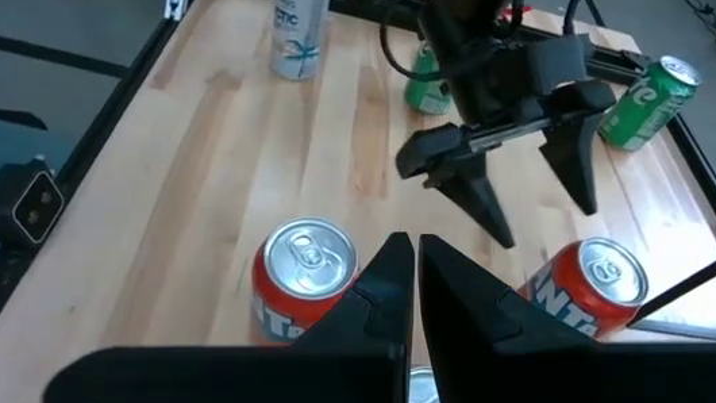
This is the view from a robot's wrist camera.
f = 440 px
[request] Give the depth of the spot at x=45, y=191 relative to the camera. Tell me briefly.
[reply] Estimated at 340 millimetres.
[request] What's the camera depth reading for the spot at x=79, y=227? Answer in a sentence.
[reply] The camera is 367 millimetres from the spot at x=79, y=227.
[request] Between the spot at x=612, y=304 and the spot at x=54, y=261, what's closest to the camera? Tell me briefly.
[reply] Closer: the spot at x=612, y=304
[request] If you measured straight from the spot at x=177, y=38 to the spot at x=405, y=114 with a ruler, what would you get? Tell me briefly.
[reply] roughly 291 millimetres
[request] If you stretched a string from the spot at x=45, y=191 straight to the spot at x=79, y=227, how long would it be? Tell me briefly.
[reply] approx 40 millimetres
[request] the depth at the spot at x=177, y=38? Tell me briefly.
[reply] 532 millimetres, roughly.
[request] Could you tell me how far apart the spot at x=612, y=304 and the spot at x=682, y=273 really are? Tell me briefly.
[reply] About 278 millimetres, straight-line.
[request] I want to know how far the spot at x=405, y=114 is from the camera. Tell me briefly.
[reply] Somewhere near 540 millimetres.
